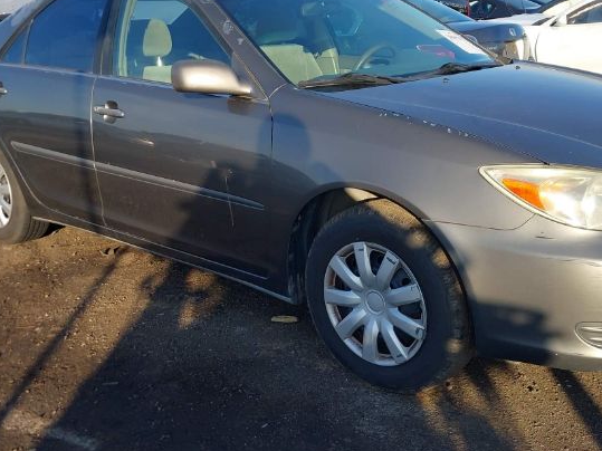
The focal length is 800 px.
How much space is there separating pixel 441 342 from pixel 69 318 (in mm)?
2005

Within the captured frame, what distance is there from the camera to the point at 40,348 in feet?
12.3

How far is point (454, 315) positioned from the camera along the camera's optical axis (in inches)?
112

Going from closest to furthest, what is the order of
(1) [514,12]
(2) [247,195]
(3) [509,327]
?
(3) [509,327] → (2) [247,195] → (1) [514,12]

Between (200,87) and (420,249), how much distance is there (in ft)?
3.87

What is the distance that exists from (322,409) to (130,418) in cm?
72

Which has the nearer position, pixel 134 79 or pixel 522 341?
pixel 522 341

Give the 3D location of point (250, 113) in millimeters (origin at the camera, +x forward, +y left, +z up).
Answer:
(3372, 212, 474)

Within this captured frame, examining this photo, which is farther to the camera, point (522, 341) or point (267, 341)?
point (267, 341)

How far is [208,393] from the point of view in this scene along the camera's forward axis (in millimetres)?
3231

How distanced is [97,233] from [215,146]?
123 cm

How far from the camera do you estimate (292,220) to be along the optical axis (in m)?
3.28

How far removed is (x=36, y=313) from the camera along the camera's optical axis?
163 inches

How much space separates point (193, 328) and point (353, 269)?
3.30ft

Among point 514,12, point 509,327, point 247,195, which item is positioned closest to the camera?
point 509,327

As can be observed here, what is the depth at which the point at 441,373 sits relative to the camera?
2948 mm

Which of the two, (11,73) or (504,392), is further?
(11,73)

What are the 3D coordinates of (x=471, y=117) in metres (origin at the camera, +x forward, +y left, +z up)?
(3.00, -0.65, 0.41)

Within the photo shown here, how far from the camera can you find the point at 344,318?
3.22 m

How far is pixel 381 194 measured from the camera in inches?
116

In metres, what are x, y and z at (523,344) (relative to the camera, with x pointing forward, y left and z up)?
(2.76, -0.77, -0.41)

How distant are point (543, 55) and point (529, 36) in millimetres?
289

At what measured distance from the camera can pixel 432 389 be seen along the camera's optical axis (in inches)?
125
